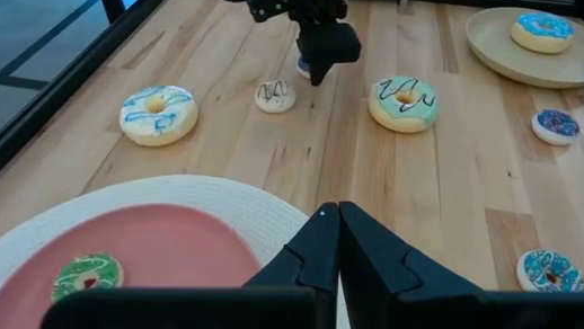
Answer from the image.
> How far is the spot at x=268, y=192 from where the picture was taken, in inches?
Approx. 14.3 in
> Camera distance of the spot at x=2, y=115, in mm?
Approx. 1886 mm
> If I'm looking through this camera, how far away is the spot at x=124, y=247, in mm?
Approx. 305 mm
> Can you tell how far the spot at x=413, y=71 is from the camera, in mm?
Approx. 499 mm
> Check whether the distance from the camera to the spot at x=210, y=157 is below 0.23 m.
No
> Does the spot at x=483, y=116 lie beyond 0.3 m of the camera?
Yes
